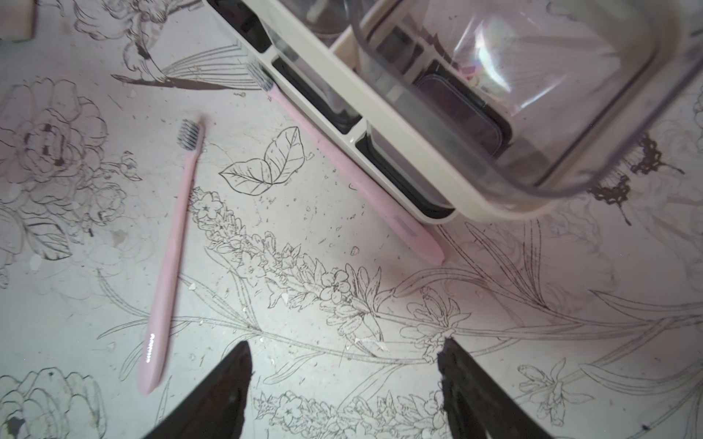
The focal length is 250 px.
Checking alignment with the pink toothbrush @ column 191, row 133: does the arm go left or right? Left.
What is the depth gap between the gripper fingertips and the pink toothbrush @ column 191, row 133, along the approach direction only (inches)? 4.6 in.
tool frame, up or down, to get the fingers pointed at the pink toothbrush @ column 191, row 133 Up.
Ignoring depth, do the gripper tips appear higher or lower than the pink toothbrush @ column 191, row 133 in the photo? Lower.
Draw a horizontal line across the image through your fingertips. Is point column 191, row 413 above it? No.
